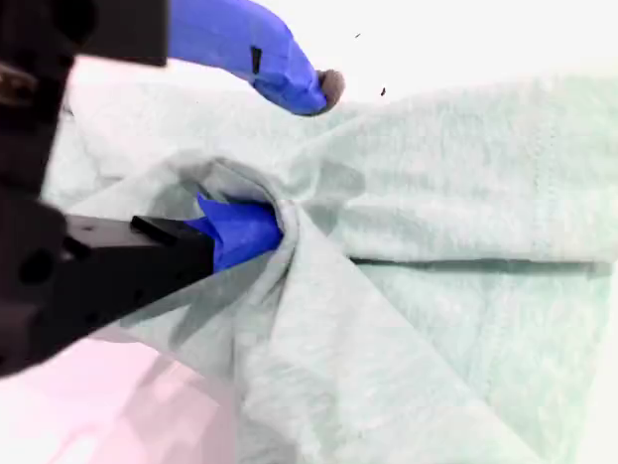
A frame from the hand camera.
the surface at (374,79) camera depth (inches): 7.6
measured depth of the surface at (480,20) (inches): 7.1
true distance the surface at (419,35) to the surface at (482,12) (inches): 1.1
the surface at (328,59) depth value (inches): 8.3
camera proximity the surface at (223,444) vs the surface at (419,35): surface at (223,444)
